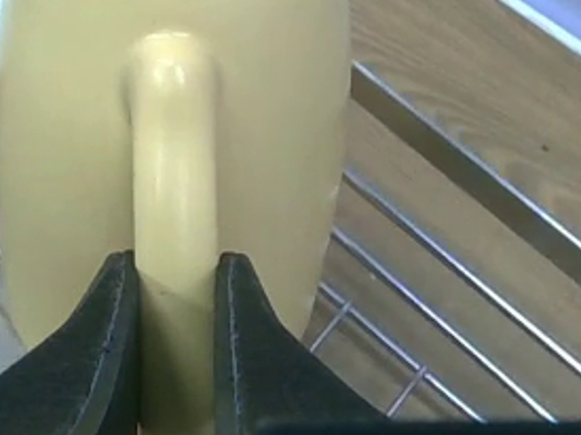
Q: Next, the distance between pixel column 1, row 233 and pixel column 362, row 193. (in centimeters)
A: 16 centimeters
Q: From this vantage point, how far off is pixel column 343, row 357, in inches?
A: 11 inches
